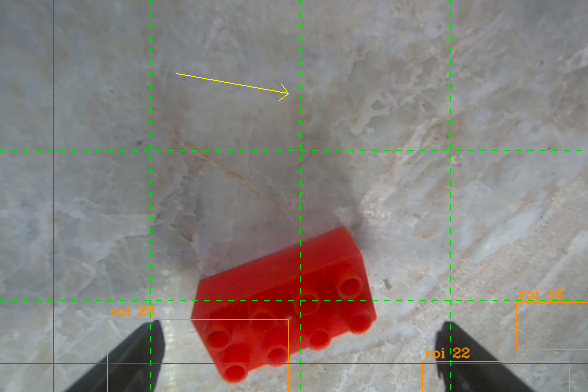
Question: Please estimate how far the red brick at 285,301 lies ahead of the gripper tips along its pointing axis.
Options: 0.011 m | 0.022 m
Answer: 0.011 m

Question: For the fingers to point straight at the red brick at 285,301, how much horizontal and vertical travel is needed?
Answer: left: 0.004 m; up: 0.004 m

